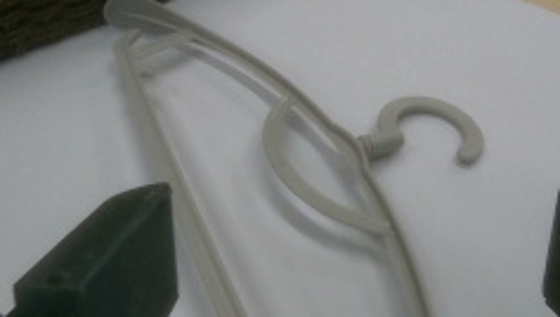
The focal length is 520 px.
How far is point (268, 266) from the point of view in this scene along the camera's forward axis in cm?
25.0

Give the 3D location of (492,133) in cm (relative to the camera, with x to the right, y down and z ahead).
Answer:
(13.2, -1.5, 31.1)

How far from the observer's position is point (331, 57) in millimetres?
371

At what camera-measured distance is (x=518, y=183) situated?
0.281m

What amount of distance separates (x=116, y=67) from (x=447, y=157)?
0.231 metres

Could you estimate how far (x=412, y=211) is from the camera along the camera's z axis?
27.0 centimetres

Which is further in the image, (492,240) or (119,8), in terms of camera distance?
(119,8)

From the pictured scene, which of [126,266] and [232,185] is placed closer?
[126,266]

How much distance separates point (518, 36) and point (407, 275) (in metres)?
0.242

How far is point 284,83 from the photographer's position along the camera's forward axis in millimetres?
333

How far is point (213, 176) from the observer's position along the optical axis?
0.963 feet

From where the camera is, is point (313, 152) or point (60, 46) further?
point (60, 46)

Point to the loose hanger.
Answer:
(310,188)

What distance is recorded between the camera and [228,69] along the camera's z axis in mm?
364

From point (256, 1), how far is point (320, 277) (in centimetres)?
26.5

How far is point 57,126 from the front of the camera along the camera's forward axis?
327mm

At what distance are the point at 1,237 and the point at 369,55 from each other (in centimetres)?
25.8

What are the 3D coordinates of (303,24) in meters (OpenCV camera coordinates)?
(0.019, -0.103, 0.403)
